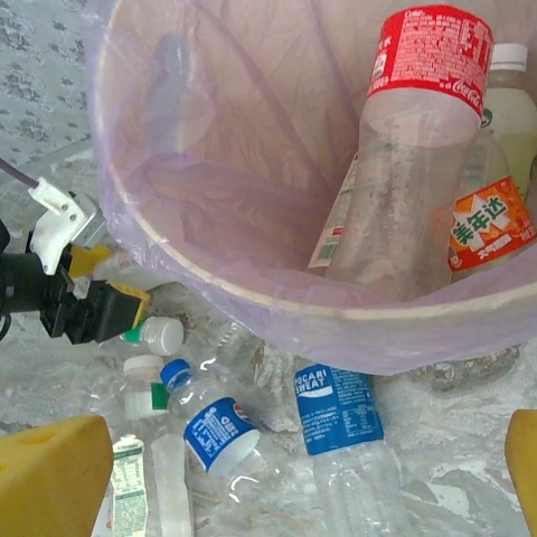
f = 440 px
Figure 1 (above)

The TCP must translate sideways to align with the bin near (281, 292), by 0.008 m to the left.
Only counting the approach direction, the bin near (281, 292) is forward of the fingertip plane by 0.047 m.
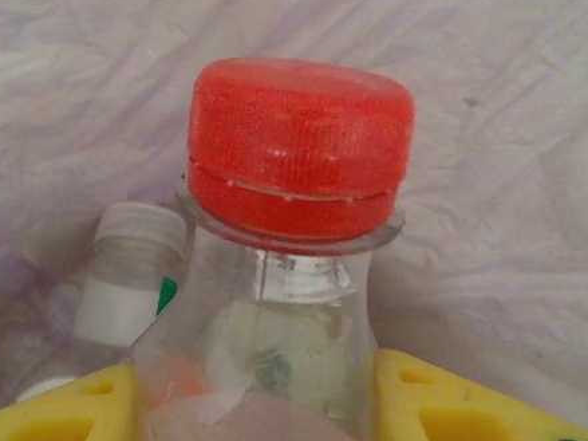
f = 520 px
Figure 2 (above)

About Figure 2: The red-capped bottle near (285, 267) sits 0.032 m from the gripper's fingertips.
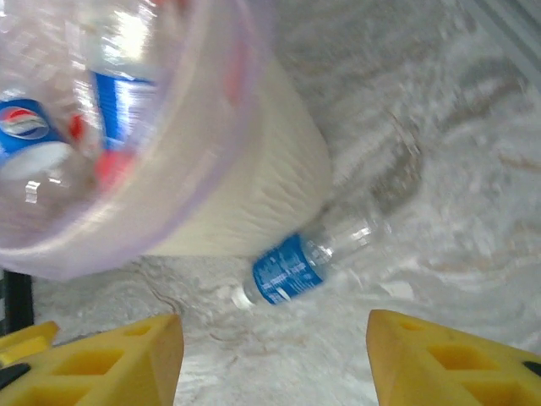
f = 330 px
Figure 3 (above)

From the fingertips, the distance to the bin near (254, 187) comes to 0.173 m.
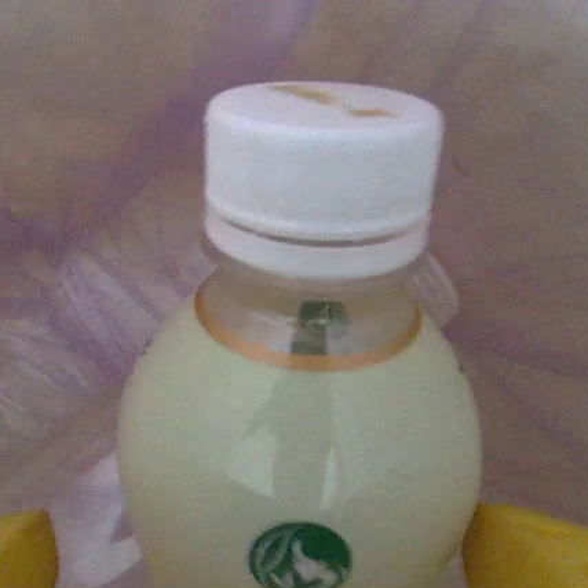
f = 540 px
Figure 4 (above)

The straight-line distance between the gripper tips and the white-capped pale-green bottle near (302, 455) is 0.027 m.
